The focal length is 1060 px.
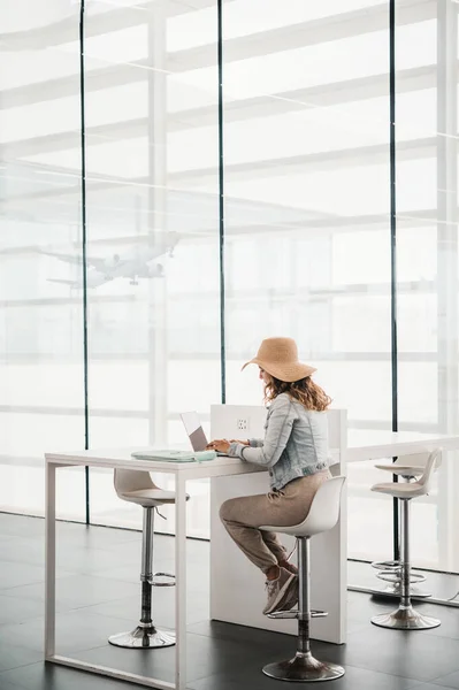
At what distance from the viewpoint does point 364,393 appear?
308 inches

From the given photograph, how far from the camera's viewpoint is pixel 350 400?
26.1ft

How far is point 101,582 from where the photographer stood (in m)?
6.79

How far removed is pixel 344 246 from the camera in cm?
794

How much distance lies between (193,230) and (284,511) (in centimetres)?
445

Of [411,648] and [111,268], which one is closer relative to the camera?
[411,648]

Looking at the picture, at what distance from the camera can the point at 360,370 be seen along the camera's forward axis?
25.6ft

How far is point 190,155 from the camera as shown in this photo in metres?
8.84

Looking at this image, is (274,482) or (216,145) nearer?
(274,482)

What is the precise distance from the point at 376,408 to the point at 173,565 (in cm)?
185

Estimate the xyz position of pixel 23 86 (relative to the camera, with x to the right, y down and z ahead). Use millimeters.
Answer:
(-1898, -2381, 9781)

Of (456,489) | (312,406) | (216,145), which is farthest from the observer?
(216,145)

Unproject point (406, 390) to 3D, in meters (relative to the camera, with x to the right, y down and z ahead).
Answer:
(1.25, 0.32, 7.51)

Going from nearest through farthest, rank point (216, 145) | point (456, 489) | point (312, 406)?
point (312, 406) < point (456, 489) < point (216, 145)

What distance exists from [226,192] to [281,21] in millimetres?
1401

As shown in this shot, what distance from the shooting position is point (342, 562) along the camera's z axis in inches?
209

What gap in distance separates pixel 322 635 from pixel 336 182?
12.4ft

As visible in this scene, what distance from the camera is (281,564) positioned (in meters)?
5.01

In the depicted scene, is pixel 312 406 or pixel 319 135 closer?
pixel 312 406

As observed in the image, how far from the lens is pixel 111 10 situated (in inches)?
365

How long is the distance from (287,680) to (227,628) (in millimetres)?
978

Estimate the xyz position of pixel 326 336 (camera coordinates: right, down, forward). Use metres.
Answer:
(0.73, -0.07, 8.03)

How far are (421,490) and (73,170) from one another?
5.02 metres
